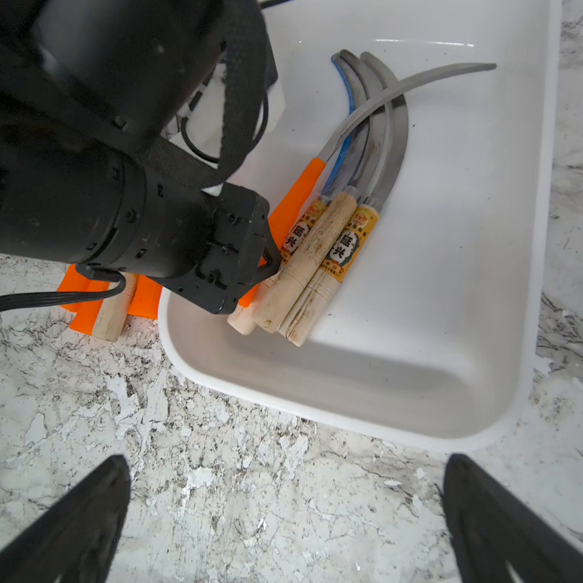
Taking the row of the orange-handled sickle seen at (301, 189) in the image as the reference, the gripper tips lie below it.
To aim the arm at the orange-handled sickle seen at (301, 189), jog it 0.8 in right and 1.2 in up.
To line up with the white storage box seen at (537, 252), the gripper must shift right.
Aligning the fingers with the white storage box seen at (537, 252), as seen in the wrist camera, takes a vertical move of 0.7 in up.
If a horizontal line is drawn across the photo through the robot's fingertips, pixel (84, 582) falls below it.
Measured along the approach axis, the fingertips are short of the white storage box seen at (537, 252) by 5.0 in.
